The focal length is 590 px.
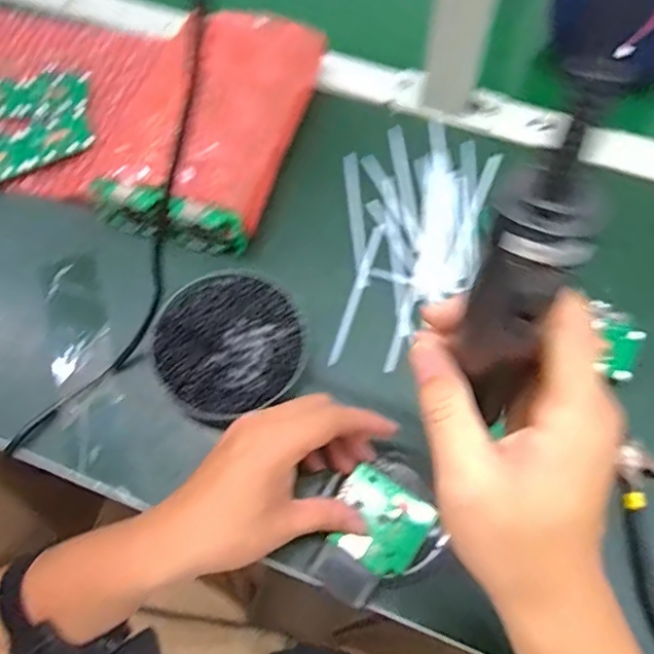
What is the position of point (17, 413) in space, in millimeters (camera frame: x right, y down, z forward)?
(-225, 63, 428)

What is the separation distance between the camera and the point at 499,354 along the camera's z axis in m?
0.241

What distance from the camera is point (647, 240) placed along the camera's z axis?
45.5cm

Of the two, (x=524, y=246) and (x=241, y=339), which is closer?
(x=524, y=246)

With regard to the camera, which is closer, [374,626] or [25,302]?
[25,302]

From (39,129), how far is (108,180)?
121 millimetres

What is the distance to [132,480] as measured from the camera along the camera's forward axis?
0.413m

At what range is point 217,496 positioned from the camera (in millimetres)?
336

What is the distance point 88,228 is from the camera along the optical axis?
1.611 feet

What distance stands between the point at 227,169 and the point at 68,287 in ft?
0.525

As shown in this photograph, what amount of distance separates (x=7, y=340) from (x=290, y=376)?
23.0cm

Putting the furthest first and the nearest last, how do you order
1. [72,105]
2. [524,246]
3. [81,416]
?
[72,105] → [81,416] → [524,246]

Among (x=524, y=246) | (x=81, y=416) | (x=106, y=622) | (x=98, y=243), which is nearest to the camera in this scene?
(x=524, y=246)

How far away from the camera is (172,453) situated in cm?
41.6

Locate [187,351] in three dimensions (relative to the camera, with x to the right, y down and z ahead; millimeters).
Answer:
(-103, 18, 434)

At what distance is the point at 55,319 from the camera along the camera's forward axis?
1.523ft

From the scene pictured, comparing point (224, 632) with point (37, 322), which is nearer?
point (37, 322)

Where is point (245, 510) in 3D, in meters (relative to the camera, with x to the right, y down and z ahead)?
(-0.046, 0.103, 0.331)

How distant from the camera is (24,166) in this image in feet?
1.683

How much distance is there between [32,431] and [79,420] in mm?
33

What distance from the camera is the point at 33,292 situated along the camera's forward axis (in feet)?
1.557

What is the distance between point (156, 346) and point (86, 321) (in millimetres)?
70

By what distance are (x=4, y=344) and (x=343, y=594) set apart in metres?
0.318
